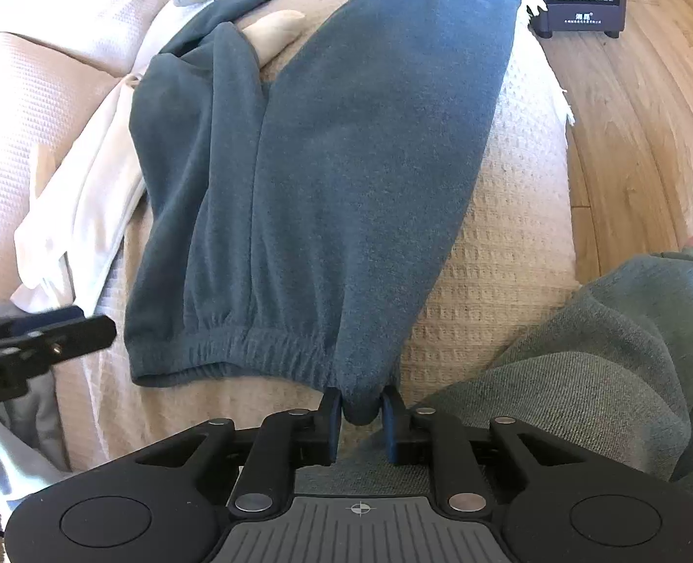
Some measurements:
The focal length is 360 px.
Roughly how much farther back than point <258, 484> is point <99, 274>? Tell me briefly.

Point <99, 274> is 25.2 cm farther back.

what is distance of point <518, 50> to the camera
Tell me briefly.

It's about 21.8 cm away.

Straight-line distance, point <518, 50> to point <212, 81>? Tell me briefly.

They're about 24.3 cm apart.

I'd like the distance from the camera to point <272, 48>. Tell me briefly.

Its depth is about 24.7 cm.

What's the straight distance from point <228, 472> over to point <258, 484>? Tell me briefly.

I get 1.9 cm.

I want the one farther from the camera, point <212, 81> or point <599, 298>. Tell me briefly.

Farther: point <212, 81>

